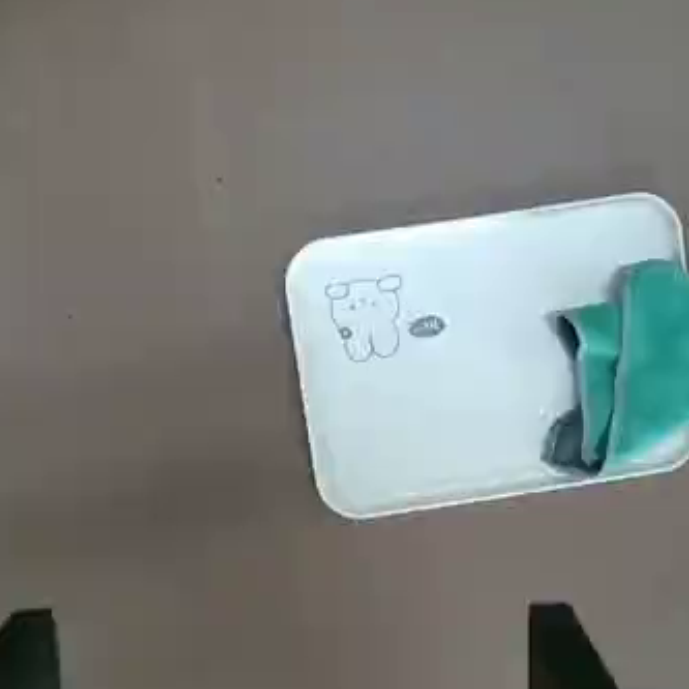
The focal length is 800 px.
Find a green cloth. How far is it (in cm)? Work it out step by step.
Pixel: (661, 352)
Edges: (582, 307), (671, 431)
Size in the image = √((671 - 582)² + (431 - 307)²) = 153 px
Actual size ≈ 11.3 cm
Distance from the camera = focal length × actual size / size in the image = 800 × 11.3 / 153 = 59.1 cm
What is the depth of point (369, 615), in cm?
64.8
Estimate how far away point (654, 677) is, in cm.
66.2
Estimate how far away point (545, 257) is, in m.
0.621
